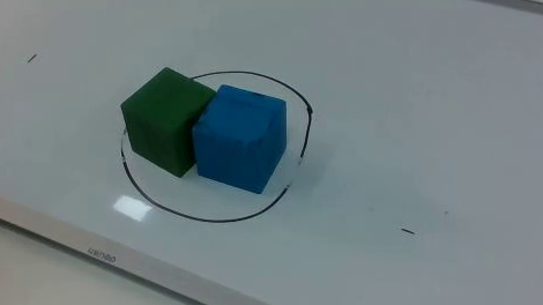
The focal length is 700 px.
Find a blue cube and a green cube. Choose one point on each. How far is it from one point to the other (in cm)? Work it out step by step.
Blue cube: pixel (238, 134), depth ≈ 47.4 cm
Green cube: pixel (162, 111), depth ≈ 49.9 cm
Gap in the image plane ≈ 5.6 cm
Depth gap = 49.9 − 47.4 = 2.5 cm
Straight-line distance = √(gap in the image plane² + depth gap²) = √(5.6² + 2.5²) = 6.1 cm
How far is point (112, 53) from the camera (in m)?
0.629
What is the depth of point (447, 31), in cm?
61.1
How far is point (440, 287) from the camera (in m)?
0.447
